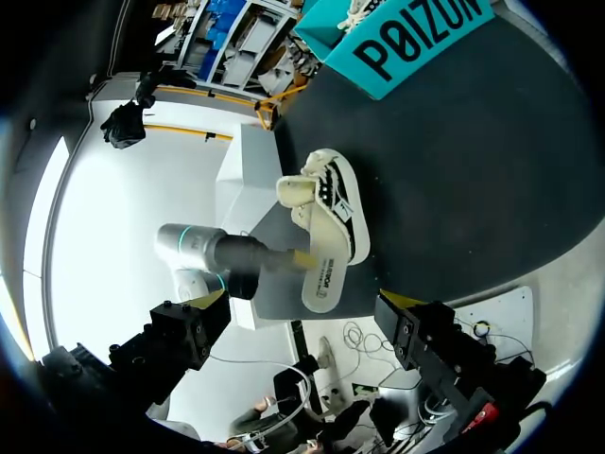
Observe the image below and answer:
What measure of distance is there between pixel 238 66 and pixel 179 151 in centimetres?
113.1

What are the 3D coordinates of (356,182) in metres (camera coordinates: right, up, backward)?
(0.107, 0.085, -0.386)

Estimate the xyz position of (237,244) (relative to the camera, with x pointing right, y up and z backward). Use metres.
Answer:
(-0.117, -0.036, -0.342)

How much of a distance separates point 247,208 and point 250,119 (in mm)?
2000

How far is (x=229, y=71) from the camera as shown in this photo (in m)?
1.599

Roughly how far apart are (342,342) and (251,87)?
10.124 ft

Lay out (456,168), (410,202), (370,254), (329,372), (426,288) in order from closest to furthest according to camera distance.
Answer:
(456,168), (426,288), (410,202), (370,254), (329,372)

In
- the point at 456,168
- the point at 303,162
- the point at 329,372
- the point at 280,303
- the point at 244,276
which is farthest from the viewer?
the point at 329,372

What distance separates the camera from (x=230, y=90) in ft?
6.323

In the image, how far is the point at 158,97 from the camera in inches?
57.83

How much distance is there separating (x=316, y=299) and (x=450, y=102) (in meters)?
0.402

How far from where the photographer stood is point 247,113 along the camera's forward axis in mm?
2108

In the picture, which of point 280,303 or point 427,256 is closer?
point 427,256

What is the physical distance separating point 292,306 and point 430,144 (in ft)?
1.773

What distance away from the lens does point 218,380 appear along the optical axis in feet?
3.791

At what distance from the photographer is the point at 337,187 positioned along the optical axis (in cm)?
36.5

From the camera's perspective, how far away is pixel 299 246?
0.548 m

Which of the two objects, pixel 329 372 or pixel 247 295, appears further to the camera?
pixel 329 372

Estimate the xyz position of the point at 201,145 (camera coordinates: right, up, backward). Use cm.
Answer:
(-112.9, 88.0, -189.2)

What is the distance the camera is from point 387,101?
1.055 feet

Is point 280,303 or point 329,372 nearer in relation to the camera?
point 280,303

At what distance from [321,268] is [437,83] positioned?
39.5cm

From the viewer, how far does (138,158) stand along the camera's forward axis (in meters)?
1.403
